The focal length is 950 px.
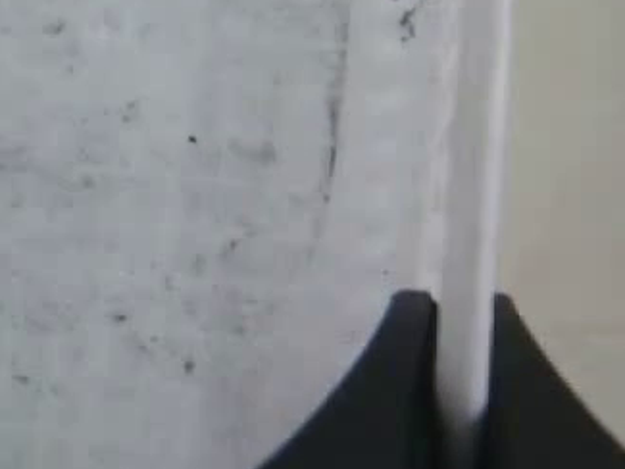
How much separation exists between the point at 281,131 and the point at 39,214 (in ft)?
0.152

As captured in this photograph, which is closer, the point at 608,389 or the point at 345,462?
the point at 345,462

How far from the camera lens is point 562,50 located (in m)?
0.168

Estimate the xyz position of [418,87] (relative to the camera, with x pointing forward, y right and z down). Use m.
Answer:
(0.169, 0.019, -0.027)

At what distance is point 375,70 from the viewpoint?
170mm

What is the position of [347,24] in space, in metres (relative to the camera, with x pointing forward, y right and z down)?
(0.171, 0.006, -0.038)

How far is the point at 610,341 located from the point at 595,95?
44 mm

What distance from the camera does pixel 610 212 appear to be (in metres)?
0.167

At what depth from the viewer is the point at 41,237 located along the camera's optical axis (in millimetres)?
180

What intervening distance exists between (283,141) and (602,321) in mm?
66

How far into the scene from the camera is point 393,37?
0.170 metres

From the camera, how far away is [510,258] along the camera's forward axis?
0.169m

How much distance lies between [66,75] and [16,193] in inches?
0.91

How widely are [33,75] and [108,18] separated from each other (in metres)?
0.017

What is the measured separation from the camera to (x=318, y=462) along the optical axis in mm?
79

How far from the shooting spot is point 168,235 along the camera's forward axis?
0.578ft

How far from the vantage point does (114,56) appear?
0.586ft

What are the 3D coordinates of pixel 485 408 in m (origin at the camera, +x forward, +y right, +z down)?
(0.089, 0.016, 0.016)

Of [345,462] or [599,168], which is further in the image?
[599,168]
